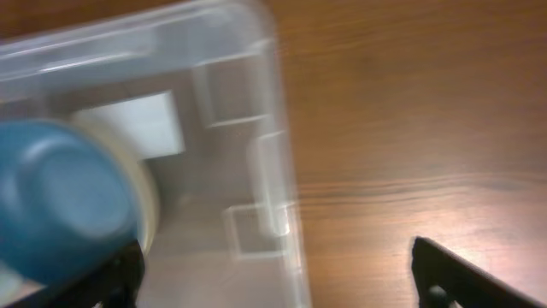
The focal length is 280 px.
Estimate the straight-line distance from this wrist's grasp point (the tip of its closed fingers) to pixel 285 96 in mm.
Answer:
233

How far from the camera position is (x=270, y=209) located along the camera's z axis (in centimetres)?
33.7

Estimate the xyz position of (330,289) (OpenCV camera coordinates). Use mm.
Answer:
(76, 175, 354)

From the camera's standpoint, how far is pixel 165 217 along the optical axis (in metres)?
0.35

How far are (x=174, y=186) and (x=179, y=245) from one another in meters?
0.08

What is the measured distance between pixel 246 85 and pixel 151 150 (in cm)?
14.0

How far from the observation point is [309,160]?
31.9 centimetres

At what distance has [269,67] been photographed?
0.30 metres

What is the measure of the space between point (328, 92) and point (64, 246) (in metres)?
0.37

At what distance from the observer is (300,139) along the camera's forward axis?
315 mm

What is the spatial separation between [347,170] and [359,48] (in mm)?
132

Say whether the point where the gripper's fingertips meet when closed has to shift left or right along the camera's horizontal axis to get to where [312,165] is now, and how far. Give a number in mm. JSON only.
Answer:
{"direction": "right", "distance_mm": 48}

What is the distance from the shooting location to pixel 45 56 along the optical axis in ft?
1.06

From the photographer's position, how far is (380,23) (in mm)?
279

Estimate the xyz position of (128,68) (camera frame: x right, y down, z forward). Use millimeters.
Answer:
(-163, -97, 316)

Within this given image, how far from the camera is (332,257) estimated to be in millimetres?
344

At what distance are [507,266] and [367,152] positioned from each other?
214 mm

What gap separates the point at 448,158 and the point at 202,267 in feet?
1.07

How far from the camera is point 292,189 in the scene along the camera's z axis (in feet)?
1.08

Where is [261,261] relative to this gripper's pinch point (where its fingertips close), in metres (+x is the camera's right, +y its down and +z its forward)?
(-0.011, 0.104, 0.260)

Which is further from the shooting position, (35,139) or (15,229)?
(15,229)

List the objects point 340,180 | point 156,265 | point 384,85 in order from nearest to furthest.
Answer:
point 384,85
point 340,180
point 156,265

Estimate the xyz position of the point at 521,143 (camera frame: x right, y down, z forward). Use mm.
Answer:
(264, -10, 289)

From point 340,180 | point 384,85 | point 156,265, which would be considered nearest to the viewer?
point 384,85

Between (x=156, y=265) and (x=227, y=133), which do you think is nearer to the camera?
(x=227, y=133)

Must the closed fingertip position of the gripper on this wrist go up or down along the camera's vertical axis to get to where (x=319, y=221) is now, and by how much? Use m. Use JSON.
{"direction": "down", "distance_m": 0.047}

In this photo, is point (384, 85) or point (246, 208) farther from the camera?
point (246, 208)
